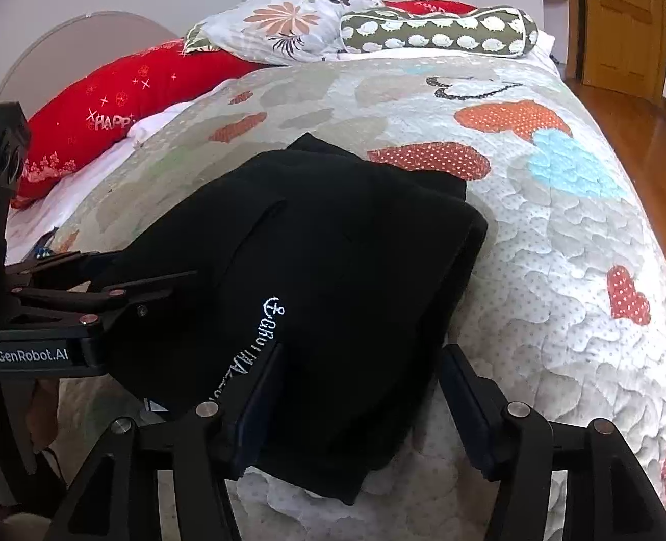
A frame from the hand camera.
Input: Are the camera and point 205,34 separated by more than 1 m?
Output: No
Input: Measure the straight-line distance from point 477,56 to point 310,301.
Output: Approximately 0.552 m.
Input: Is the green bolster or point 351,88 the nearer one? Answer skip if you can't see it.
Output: Point 351,88 is closer to the camera.
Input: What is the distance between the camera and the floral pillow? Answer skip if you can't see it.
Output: The floral pillow sits about 0.577 m away.
